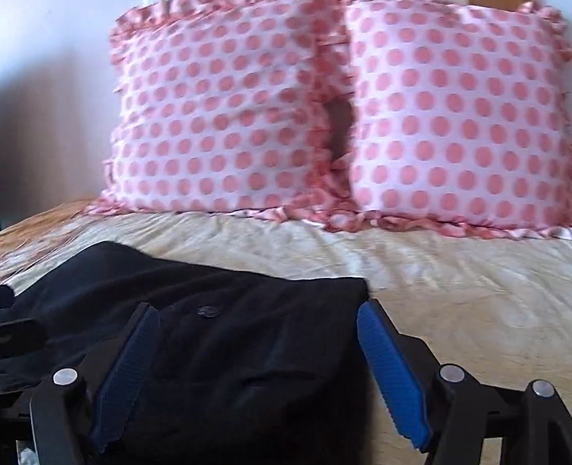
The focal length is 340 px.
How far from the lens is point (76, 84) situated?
28.32 inches

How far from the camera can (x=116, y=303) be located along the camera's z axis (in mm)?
278

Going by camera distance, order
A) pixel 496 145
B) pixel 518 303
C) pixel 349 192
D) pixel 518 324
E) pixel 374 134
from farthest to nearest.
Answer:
pixel 349 192
pixel 374 134
pixel 496 145
pixel 518 303
pixel 518 324

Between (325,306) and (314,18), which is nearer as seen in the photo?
(325,306)

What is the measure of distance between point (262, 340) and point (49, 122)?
3.118 feet

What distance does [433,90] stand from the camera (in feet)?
1.404

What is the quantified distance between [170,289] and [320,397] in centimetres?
18.3

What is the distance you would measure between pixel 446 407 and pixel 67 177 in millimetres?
1022

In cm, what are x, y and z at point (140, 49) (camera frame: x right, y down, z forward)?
(-29.4, -37.6, 58.6)

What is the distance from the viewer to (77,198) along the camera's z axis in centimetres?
84.0

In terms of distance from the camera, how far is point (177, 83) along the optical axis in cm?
56.0

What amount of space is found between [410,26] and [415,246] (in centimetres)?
32.8

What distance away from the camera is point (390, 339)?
3.63 inches

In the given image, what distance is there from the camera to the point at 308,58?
522 mm

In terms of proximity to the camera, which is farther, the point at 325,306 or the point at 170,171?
the point at 170,171

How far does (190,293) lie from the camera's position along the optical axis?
0.959ft

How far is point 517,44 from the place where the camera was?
381 mm

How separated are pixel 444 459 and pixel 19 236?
71.5 centimetres

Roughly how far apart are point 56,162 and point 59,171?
0.029 meters

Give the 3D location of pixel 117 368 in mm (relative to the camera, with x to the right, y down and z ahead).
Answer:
(-42, 35, 75)

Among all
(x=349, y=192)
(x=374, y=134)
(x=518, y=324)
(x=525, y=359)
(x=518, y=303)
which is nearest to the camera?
(x=525, y=359)

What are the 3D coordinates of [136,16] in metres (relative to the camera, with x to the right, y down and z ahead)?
(-0.332, -0.490, 0.612)
